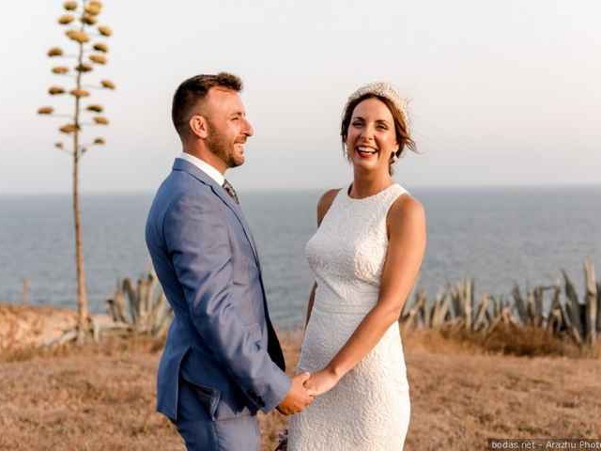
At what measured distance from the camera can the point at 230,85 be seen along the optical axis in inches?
103

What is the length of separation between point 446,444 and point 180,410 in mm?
3104

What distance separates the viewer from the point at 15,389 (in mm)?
6332

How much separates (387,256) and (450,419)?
3407 millimetres

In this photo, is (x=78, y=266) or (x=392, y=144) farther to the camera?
(x=78, y=266)

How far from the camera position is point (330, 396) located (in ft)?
9.53

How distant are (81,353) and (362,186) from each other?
6.99 m

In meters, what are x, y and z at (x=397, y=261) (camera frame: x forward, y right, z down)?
(2.70, 0.39, 0.15)

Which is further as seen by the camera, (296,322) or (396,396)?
(296,322)

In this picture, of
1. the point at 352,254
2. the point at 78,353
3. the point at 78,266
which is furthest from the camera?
the point at 78,266

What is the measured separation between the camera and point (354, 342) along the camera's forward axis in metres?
2.68

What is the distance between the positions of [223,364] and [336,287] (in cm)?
69

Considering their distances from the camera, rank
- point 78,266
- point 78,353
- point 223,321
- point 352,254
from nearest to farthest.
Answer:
point 223,321 < point 352,254 < point 78,353 < point 78,266

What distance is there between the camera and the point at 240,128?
2610 mm

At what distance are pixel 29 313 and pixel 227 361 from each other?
17401 mm

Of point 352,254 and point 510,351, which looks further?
point 510,351

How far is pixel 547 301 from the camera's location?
112 ft

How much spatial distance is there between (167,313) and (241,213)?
764cm

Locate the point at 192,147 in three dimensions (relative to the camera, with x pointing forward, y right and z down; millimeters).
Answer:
(2588, -413, -301)

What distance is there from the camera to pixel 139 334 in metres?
9.88

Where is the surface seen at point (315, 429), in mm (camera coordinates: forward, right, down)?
(2922, 63, 885)

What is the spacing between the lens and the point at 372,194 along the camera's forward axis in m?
3.02

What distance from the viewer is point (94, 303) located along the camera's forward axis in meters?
42.5
